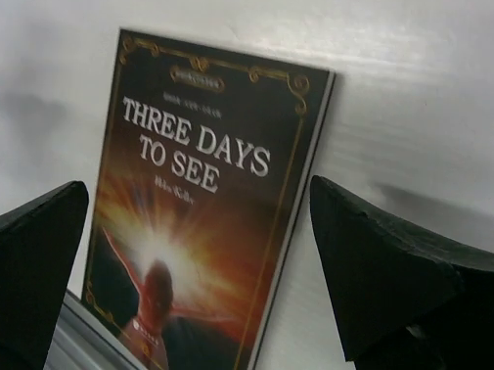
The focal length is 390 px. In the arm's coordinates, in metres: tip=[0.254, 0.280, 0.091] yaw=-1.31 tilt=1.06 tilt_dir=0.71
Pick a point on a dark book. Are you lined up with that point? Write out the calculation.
Dark book: pixel (213, 127)
Spot straight below the gripper: (265, 179)
Error right in the image ≈ -0.030 m
Error up in the image ≈ 0.027 m
Image right, in the arm's axes = (cos(yaw), sin(yaw)) = (cos(-1.31), sin(-1.31)) = (0.258, -0.966)
Image up, in the arm's axes = (-sin(yaw), cos(yaw)) = (0.966, 0.258)
Move = error right × image right + error up × image up = -0.030 × (0.258, -0.966) + 0.027 × (0.966, 0.258) = (0.018, 0.036) m
New position = tip + move = (0.254, 0.280) + (0.018, 0.036) = (0.272, 0.316) m
Distance to move = √(0.018² + 0.036²) = 0.040 m
Lined up (within 0.02 m)? 0.040 ≥ 0.02, so no
